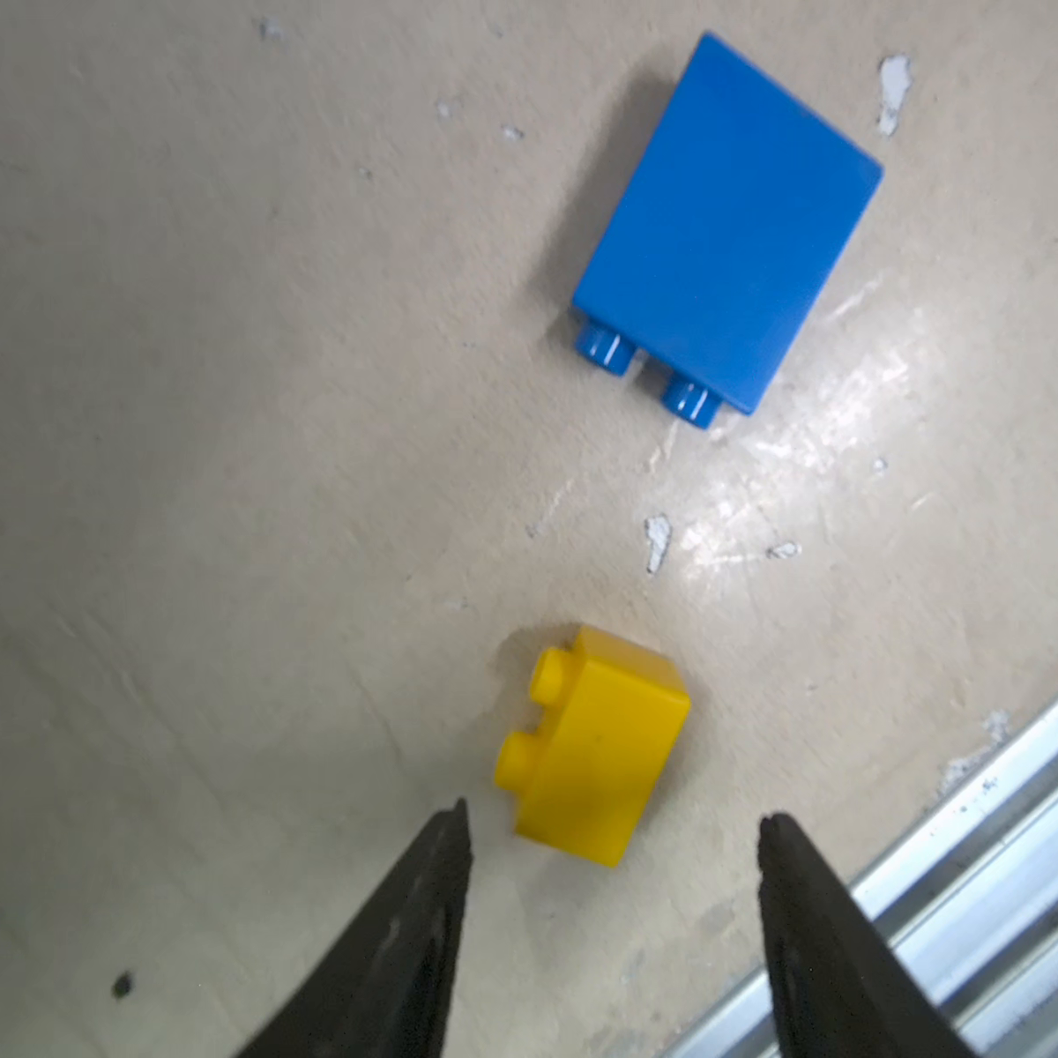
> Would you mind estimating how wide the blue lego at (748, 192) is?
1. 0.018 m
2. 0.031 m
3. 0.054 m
2. 0.031 m
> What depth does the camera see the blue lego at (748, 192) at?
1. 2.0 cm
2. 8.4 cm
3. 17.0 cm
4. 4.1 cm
2. 8.4 cm
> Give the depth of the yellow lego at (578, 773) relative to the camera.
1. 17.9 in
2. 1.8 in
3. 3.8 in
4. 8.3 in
3. 3.8 in
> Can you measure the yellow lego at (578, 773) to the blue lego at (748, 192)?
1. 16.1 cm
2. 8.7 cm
2. 8.7 cm
